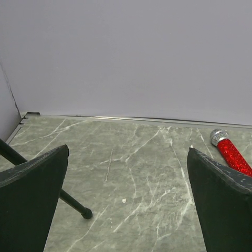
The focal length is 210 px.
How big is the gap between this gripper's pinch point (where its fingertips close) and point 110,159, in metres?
0.391

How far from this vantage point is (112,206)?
432 mm

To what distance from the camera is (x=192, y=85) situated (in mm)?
602

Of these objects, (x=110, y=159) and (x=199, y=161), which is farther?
(x=110, y=159)

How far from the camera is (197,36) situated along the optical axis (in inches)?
20.30

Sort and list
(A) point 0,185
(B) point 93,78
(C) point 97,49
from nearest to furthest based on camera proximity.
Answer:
(A) point 0,185
(C) point 97,49
(B) point 93,78

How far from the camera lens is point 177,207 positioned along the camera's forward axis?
0.432 meters

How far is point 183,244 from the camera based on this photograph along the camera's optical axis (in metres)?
0.373

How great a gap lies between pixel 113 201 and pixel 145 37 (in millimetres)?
408

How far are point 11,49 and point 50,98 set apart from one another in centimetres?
16.9

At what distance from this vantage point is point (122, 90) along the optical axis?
0.634 metres

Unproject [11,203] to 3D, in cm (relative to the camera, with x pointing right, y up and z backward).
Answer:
(-4.6, -3.1, -8.5)

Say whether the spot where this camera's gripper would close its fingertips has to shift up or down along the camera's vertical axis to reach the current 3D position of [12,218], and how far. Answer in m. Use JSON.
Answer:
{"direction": "down", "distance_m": 0.019}

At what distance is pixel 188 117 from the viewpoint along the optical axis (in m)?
0.677

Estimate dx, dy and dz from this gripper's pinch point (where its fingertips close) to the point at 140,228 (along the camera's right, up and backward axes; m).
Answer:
(0.028, -0.181, -0.246)

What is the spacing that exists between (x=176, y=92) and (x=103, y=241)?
444 millimetres

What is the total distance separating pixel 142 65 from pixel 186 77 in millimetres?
136

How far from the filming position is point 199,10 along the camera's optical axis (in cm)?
47.9

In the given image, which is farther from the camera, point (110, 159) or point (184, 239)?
point (110, 159)

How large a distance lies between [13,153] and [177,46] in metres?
0.465

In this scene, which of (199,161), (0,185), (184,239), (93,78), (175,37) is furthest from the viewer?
(93,78)

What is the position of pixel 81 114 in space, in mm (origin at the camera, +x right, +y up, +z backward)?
(-149, 39, -695)

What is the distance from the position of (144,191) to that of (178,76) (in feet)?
1.103

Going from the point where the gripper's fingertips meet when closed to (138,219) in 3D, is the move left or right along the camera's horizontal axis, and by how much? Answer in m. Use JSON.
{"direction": "right", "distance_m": 0.024}

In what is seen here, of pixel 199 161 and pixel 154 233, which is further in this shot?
pixel 154 233

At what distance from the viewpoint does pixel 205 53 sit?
1.771 feet

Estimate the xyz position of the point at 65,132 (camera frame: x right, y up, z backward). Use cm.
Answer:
(-17.6, -1.9, -61.1)
